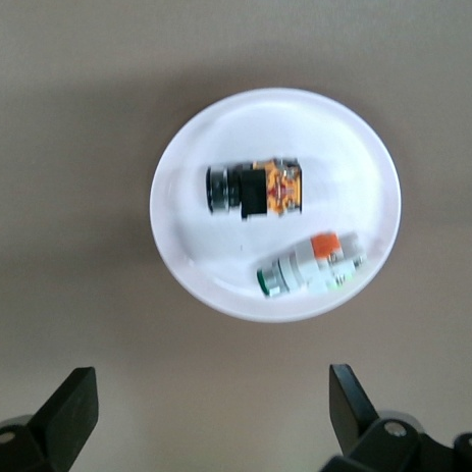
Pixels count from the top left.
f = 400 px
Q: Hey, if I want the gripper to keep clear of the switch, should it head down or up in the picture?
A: down
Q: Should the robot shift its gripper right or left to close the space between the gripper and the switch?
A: right
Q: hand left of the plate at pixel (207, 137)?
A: No.
